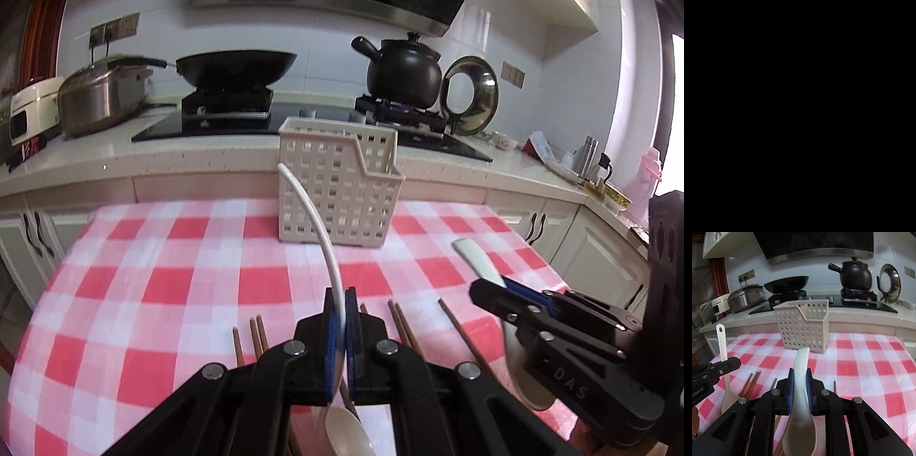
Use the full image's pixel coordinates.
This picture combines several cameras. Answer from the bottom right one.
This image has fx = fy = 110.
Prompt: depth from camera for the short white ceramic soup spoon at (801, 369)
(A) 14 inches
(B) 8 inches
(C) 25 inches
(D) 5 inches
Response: (D)

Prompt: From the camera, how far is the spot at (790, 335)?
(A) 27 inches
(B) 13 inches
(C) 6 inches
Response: (B)

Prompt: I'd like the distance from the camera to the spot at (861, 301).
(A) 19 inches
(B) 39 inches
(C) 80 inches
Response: (A)

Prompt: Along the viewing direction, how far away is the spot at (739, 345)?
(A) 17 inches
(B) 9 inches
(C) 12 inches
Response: (A)

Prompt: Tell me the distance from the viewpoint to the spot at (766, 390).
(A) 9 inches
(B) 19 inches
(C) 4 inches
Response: (A)

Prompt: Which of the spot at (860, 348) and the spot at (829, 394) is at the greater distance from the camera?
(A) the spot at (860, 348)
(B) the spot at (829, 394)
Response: (A)

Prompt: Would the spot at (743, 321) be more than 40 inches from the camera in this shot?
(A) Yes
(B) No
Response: (B)

